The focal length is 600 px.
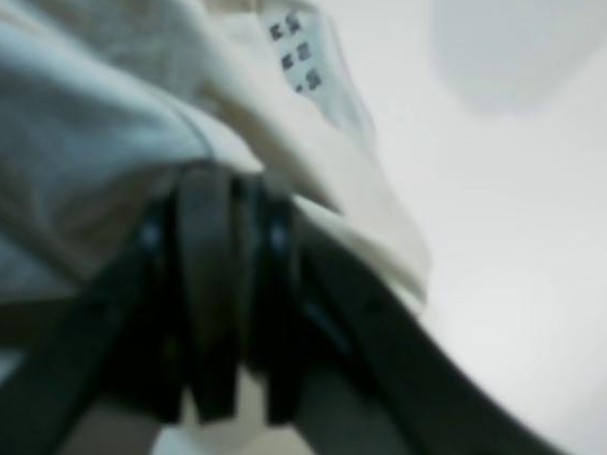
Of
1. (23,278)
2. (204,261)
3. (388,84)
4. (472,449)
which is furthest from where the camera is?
(388,84)

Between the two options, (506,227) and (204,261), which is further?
(506,227)

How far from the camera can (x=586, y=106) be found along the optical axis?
306 millimetres

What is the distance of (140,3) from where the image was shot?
18.8 centimetres

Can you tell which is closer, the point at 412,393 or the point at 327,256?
the point at 412,393

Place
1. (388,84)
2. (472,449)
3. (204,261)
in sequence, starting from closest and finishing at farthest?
(472,449) < (204,261) < (388,84)

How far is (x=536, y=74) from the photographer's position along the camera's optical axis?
0.987ft

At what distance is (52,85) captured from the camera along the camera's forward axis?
0.506ft

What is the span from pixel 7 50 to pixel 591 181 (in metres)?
0.260

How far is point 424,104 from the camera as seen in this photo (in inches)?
10.97

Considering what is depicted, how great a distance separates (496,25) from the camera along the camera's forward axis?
0.981 feet

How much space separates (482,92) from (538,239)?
7.2cm

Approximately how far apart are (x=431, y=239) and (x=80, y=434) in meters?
0.221

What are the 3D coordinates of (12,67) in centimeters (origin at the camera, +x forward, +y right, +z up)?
(15.5, -7.8, 4.3)

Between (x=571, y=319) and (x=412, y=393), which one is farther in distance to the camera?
(x=571, y=319)

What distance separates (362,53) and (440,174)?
0.064 m

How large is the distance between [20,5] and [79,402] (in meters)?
0.160

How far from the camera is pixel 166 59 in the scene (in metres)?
0.190

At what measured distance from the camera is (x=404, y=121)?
0.274 metres

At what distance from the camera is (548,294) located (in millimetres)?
282

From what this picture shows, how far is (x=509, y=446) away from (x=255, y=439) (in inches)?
7.18

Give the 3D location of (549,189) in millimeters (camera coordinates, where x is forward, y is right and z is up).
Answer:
(291, 113, 17)

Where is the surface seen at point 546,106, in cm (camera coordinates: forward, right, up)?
(29.9, 11.3, 5.6)
